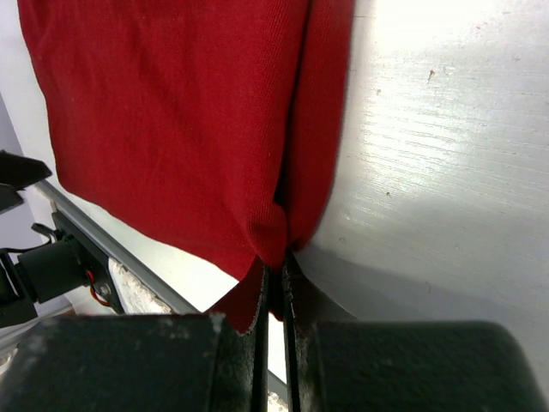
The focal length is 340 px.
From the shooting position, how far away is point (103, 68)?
172 millimetres

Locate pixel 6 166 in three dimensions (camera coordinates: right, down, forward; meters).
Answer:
(-0.200, -0.032, 0.243)

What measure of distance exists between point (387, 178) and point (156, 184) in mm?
120

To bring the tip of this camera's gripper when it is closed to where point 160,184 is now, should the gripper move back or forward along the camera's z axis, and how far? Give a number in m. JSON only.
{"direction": "forward", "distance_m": 0.022}

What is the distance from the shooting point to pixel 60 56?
0.192 metres

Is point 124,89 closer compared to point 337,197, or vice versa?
point 337,197

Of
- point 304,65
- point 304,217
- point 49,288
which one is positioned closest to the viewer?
point 304,65

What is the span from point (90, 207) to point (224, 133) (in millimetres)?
299

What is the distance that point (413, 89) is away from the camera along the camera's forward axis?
8.9cm

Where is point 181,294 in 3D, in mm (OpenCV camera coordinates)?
(-77, 64, 260)

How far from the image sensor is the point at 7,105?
0.501 m

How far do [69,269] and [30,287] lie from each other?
4.0 cm

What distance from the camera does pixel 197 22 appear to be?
12.3 centimetres

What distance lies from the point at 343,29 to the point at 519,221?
6.8cm

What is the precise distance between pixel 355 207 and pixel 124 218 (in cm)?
15.2

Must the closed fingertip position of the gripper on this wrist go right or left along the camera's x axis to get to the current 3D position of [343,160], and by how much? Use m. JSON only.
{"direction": "right", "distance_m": 0.022}

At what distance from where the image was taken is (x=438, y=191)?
0.093 meters

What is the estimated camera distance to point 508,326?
9.2 cm

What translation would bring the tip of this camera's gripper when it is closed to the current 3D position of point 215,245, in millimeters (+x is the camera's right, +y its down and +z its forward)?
(-30, -1, 12)

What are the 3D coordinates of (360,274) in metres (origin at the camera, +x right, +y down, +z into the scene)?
(0.029, 0.023, 0.123)

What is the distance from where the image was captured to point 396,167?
100 millimetres

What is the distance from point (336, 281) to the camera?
0.134 m

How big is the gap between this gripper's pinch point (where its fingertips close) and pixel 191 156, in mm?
58

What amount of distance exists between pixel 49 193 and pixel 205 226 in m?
0.430

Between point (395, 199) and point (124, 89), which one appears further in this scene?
point (124, 89)

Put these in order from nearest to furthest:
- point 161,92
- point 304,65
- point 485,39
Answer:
point 485,39 → point 304,65 → point 161,92
